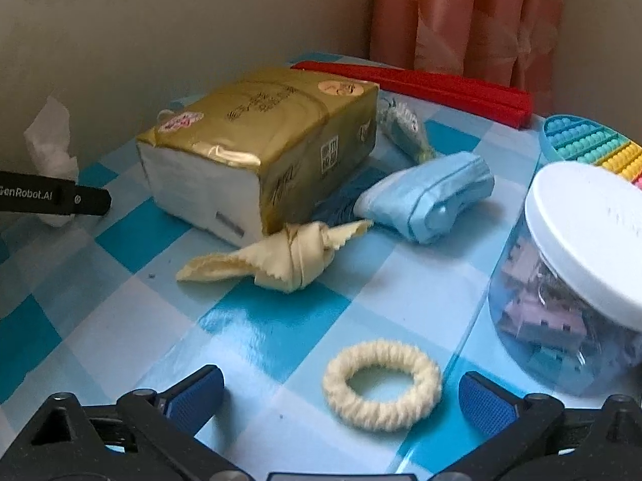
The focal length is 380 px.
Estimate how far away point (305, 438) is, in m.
0.143
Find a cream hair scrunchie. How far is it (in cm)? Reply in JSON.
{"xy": [383, 386], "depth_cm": 15.8}
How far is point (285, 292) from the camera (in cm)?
18.3
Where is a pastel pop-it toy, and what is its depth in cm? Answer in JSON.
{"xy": [618, 160], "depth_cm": 30.4}
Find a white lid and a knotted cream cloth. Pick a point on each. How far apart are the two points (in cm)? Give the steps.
White lid: at (603, 272), depth ≈ 11.5 cm
Knotted cream cloth: at (283, 256), depth ≈ 17.4 cm
Offset across the image ≈ 12.4 cm
Depth offset = 17.4 - 11.5 = 5.9 cm
Distance = sqrt(offset across the image^2 + depth offset^2) = sqrt(12.4^2 + 5.9^2) = 13.7 cm
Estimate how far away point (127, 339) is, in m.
0.167
